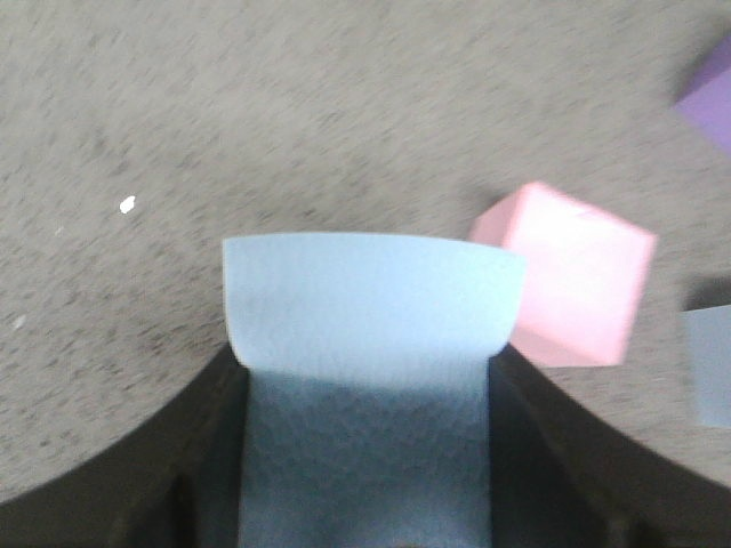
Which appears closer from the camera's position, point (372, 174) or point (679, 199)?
point (372, 174)

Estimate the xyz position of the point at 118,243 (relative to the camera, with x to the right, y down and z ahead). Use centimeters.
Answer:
(-9.6, -0.2, 21.7)

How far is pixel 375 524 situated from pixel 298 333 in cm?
3.4

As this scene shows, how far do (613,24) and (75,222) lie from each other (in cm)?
31.0

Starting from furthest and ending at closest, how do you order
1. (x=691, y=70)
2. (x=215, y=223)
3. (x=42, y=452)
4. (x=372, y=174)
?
(x=691, y=70), (x=372, y=174), (x=215, y=223), (x=42, y=452)

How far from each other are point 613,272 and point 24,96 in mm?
239

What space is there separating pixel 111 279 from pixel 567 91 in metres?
0.251

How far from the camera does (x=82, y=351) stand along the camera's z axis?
0.207 meters

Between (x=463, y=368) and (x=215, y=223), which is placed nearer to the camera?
(x=463, y=368)

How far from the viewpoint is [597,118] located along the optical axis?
319 mm

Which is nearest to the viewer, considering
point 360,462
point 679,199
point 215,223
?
point 360,462

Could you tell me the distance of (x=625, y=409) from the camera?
0.955ft

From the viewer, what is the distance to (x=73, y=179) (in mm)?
216

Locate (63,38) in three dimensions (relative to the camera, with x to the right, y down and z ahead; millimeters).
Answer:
(-120, -83, 224)

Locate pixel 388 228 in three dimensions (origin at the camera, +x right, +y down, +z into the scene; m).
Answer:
(0.010, -0.009, 0.260)

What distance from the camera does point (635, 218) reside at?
0.316 meters

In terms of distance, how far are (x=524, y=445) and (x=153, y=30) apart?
22.4 centimetres

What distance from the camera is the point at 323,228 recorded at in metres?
0.249

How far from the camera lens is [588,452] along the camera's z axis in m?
0.075

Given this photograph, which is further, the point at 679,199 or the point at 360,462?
the point at 679,199

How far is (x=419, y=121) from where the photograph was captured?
27.6 centimetres

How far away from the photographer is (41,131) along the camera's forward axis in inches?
8.46
